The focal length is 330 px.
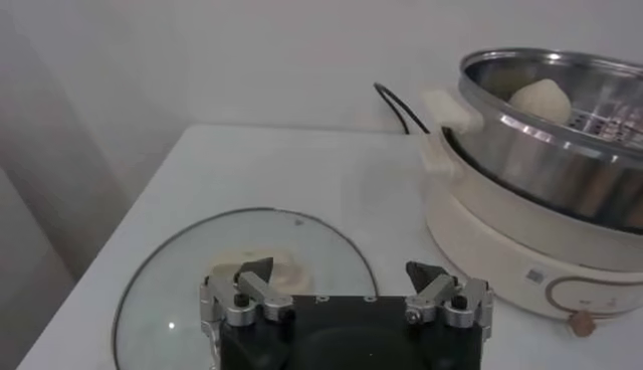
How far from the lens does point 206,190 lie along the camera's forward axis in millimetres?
518

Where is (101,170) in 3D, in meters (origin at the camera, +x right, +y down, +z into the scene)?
(-0.498, -0.036, 0.737)

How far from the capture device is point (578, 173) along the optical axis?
0.908 feet

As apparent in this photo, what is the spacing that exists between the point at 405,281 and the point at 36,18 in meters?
0.719

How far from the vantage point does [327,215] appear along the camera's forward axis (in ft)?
1.616

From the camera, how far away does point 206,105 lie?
25.68 inches

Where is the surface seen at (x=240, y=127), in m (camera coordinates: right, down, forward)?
(-0.169, -0.121, 0.675)

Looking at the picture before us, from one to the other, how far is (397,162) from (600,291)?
351 millimetres

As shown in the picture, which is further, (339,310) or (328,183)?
(328,183)

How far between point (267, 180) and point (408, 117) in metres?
0.325

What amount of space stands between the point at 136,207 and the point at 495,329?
0.496m

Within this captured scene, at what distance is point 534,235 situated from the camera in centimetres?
32.8

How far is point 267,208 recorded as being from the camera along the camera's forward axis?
48.3cm

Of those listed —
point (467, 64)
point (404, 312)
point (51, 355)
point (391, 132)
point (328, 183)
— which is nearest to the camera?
point (404, 312)

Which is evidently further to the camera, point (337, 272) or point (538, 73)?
point (538, 73)

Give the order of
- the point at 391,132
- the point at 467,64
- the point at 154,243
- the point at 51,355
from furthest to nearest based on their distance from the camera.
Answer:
the point at 391,132 → the point at 154,243 → the point at 467,64 → the point at 51,355

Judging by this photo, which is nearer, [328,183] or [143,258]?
[143,258]

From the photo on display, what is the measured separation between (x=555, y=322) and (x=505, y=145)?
22.2 centimetres

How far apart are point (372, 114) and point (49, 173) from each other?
72.7cm

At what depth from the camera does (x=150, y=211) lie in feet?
1.560

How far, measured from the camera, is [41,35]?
566 millimetres

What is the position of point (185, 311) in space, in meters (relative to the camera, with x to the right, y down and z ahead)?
(-0.148, 0.133, 0.352)

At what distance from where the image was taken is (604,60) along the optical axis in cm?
43.2
